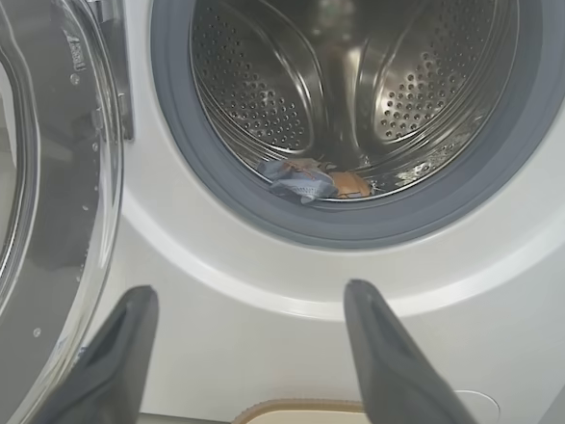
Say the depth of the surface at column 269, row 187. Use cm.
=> 45.2 cm
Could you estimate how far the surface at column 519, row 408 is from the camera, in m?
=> 0.537 m
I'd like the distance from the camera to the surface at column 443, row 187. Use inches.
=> 16.6 in
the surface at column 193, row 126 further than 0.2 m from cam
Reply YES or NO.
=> YES
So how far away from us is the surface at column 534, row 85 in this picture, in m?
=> 0.365 m
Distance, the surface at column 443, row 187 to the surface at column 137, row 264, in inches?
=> 11.3 in
